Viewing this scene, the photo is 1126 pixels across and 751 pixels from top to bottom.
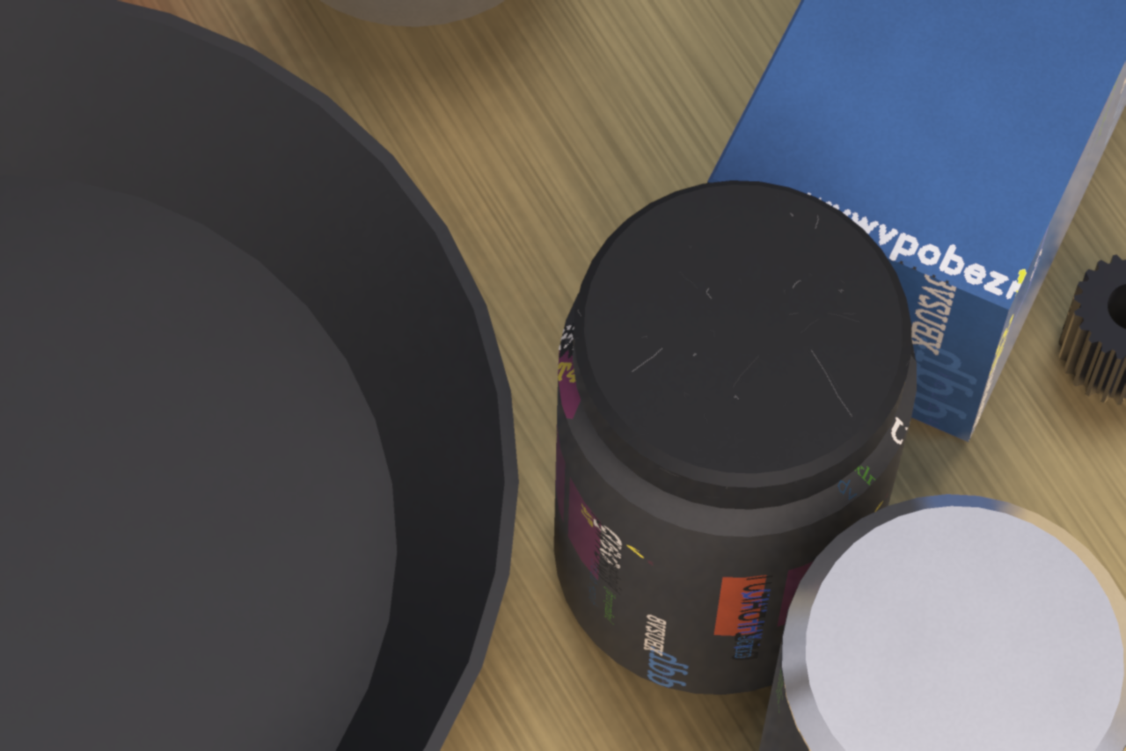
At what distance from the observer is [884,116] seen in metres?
0.721

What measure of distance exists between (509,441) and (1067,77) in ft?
0.466

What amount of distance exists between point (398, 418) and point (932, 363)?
0.118 m

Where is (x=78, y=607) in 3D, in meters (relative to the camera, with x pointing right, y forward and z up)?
(-0.106, 0.746, -0.051)

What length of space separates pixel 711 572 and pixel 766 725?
0.032 m

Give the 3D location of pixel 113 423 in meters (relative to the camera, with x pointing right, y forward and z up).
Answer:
(-0.101, 0.764, -0.011)

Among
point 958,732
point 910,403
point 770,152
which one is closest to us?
point 958,732

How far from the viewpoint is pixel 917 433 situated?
76.9 centimetres

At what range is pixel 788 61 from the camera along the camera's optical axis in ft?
2.383

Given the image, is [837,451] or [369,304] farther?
[369,304]

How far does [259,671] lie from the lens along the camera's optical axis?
74.0 cm

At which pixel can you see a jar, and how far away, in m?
(722, 424), 0.639 m

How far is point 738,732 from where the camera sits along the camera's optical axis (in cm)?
74.0

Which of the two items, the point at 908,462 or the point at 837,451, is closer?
the point at 837,451

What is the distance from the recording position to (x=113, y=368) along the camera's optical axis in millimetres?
769

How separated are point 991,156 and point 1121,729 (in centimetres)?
15.1

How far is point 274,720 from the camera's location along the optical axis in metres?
0.736

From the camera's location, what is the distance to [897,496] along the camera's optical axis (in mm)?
763
